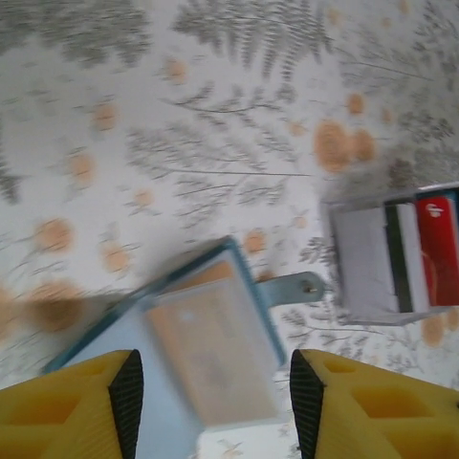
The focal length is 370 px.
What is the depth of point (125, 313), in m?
0.219
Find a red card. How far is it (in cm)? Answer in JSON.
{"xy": [437, 212], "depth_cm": 28.9}
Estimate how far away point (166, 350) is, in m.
0.225
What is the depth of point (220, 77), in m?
0.271
